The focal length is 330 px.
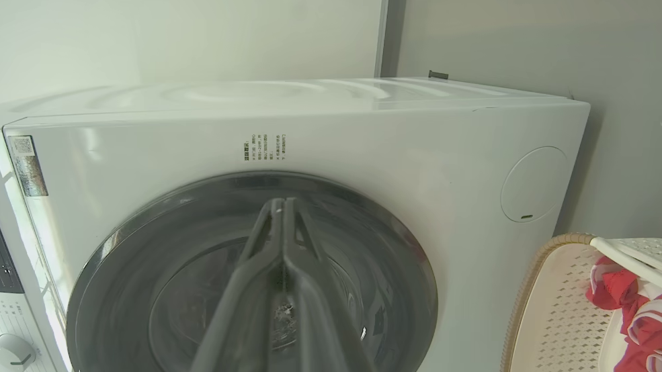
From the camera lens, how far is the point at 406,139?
1.367ft

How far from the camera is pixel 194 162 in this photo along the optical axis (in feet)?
1.198

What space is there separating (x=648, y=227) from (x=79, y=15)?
120.8 centimetres

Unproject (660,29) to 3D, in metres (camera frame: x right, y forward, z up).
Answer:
(0.386, 0.410, 0.183)

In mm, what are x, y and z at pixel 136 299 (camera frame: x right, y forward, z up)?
(-249, 394, -145)

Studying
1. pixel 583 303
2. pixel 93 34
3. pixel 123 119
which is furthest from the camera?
pixel 93 34

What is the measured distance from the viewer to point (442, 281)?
50.1 cm

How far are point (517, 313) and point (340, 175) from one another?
0.977 feet

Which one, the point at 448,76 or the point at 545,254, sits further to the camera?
the point at 448,76

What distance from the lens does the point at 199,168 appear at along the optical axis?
36.9 cm

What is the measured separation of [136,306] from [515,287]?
559 millimetres

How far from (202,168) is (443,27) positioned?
0.744 meters

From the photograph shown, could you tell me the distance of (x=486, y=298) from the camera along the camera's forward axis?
1.753 ft

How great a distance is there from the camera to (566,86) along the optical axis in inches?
21.05

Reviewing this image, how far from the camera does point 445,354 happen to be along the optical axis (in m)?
0.557

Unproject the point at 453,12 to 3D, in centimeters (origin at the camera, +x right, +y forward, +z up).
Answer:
(28.3, 81.0, 40.4)

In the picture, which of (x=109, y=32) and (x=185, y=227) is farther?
(x=109, y=32)

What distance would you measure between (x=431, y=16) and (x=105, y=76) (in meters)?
0.899

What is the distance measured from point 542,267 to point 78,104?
64.6 centimetres

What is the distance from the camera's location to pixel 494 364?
1.965 ft

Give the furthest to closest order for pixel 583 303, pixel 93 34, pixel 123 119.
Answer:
1. pixel 93 34
2. pixel 583 303
3. pixel 123 119

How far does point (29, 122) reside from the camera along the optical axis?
1.111 feet
